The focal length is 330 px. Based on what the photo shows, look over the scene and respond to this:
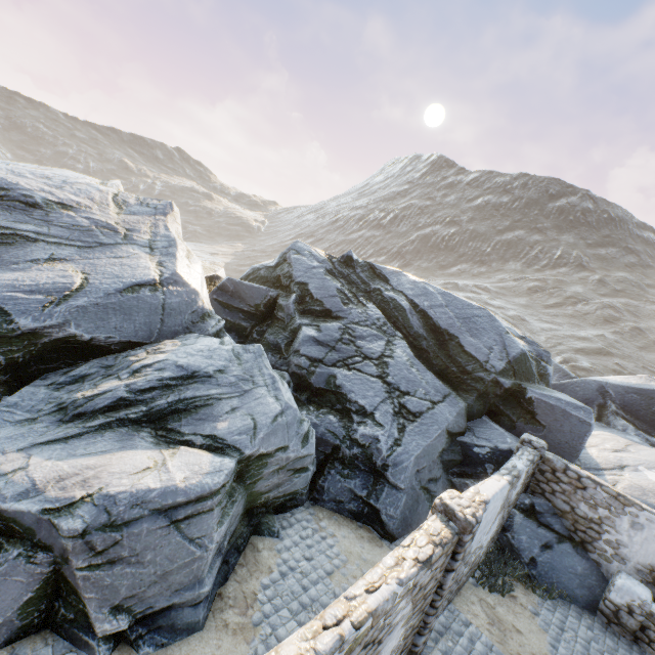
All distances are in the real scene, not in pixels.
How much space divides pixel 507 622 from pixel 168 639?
7.34 meters

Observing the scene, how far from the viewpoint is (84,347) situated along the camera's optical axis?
348 inches

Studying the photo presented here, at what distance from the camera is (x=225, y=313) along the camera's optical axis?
15.3 metres

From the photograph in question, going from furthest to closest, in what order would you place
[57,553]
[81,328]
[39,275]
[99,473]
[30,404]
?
[39,275] → [81,328] → [30,404] → [99,473] → [57,553]

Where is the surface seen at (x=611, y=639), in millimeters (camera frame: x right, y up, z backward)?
(6927, -7601, -7988)

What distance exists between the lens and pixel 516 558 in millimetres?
9383

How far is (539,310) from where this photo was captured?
165ft

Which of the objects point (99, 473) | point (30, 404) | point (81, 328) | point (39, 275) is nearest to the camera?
point (99, 473)

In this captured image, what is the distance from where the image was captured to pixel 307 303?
13.9 meters

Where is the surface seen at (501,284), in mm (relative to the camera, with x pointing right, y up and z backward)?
(32801, 8176, -61562)

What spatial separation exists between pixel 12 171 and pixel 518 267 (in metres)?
76.6

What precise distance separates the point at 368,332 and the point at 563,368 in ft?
49.7

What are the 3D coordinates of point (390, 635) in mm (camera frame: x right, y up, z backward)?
(917, -4483, -4773)

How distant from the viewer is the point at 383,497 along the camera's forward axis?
9.15 meters

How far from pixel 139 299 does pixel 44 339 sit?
2473 mm

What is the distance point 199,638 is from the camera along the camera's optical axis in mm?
5641

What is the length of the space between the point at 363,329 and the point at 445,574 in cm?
839

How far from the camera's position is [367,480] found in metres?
9.46

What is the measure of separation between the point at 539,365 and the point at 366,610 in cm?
1539

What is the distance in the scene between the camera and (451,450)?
11.4 m

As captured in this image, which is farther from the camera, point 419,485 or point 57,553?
point 419,485

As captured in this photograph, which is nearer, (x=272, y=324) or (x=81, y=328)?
(x=81, y=328)

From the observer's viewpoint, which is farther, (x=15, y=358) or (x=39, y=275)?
(x=39, y=275)
